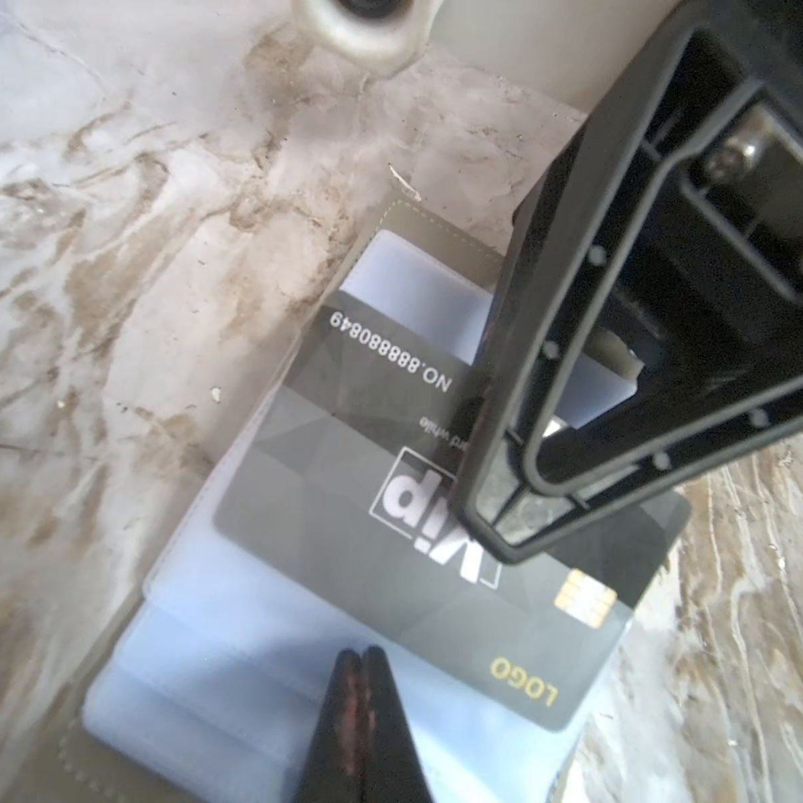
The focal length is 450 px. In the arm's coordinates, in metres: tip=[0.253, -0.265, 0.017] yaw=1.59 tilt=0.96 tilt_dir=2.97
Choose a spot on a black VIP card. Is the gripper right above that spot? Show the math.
Black VIP card: at (352, 521)
Spot straight below the gripper: (350, 672)
Error right in the picture: about -0.007 m
Error up in the picture: about 0.025 m
Picture right, in the arm's axes = (cos(yaw), sin(yaw)) = (cos(1.59), sin(1.59)) = (-0.019, 1.000)
Picture up, in the arm's axes = (-sin(yaw), cos(yaw)) = (-1.000, -0.019)
Move = error right * picture right + error up * picture up = -0.007 * (-0.019, 1.000) + 0.025 * (-1.000, -0.019) = (-0.025, -0.007) m
New position = tip + move = (0.253, -0.265) + (-0.025, -0.007) = (0.228, -0.272) m
Length of the move = sqrt((-0.025)^2 + (-0.007)^2) = 0.026 m
Lined up (within 0.02 m)? 0.026 >= 0.02, so no
